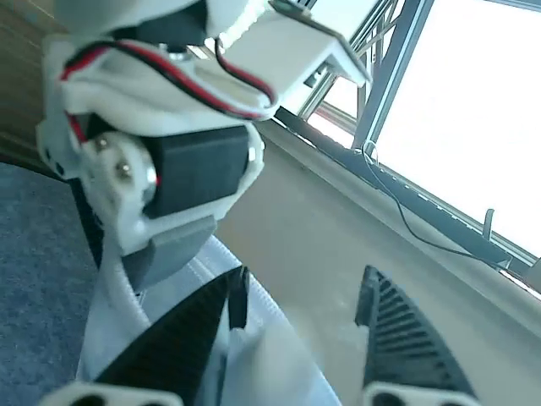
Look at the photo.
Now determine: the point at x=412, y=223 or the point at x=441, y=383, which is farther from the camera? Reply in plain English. The point at x=412, y=223.
